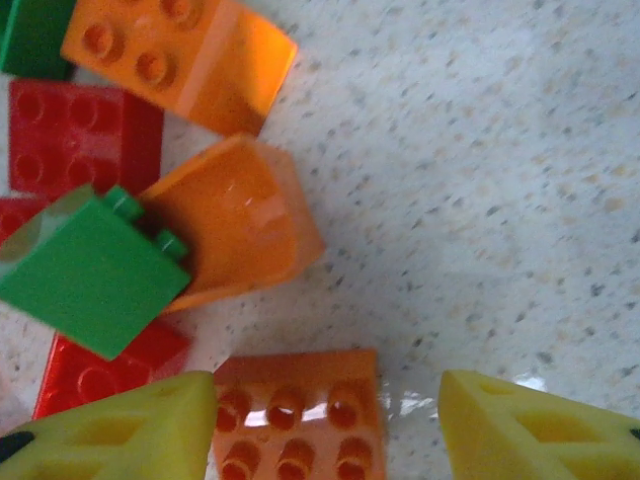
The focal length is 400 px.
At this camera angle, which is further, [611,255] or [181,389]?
[611,255]

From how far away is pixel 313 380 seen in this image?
0.345ft

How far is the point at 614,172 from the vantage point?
10.2 cm

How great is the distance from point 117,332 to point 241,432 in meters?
0.043

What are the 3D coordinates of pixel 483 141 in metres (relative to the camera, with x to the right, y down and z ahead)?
(0.044, -0.027, 0.107)

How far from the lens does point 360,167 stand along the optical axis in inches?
4.46

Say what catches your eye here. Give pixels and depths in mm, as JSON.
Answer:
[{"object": "green brick", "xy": [86, 269], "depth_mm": 88}]

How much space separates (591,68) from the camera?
10.0 cm

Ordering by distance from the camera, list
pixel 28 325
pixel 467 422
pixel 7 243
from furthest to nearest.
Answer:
pixel 28 325, pixel 7 243, pixel 467 422

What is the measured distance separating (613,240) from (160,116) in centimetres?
13.2

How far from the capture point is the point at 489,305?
111 millimetres

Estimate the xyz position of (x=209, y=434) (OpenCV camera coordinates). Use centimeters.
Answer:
(-2.5, 4.4, 8.9)

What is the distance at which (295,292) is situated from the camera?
12.1 centimetres

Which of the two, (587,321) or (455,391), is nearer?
(455,391)

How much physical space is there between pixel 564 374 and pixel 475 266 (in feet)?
0.128

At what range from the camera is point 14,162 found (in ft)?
0.362

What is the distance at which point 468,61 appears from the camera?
4.14 inches
